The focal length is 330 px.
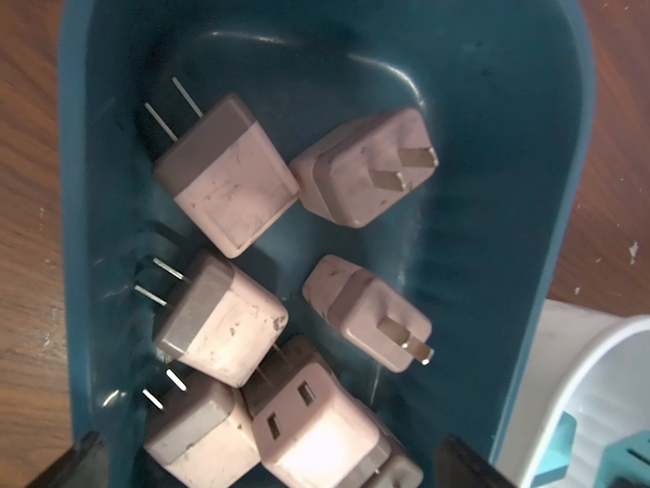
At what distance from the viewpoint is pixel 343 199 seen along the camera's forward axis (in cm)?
11.9

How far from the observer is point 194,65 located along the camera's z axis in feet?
0.408

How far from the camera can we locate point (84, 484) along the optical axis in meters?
0.073

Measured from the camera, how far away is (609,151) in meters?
0.253

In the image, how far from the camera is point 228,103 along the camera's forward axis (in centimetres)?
11.1

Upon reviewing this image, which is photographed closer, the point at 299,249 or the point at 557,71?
the point at 557,71

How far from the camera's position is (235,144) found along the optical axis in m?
0.114

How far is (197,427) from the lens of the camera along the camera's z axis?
13.5cm

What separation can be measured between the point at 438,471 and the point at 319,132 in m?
0.123

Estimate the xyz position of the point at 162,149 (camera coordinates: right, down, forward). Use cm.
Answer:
(-6.7, -3.6, 12.6)

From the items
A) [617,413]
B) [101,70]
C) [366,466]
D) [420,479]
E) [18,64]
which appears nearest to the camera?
[101,70]

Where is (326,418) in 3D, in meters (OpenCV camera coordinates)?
(0.000, 0.061, 0.129)

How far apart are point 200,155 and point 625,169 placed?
0.289 meters

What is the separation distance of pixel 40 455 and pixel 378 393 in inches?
6.90

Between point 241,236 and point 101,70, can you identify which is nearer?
point 101,70

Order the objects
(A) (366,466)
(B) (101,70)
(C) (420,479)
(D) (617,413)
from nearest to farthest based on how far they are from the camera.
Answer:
(B) (101,70), (A) (366,466), (C) (420,479), (D) (617,413)

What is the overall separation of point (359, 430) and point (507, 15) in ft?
0.481

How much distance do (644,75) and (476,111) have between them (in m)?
0.168

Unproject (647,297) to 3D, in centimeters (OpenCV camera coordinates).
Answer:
(25.0, 3.8, 31.8)

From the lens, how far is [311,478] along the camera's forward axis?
0.435 ft

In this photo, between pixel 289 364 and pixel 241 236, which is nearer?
pixel 241 236

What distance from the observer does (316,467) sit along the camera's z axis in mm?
132

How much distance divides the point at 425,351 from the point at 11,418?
17.8 cm
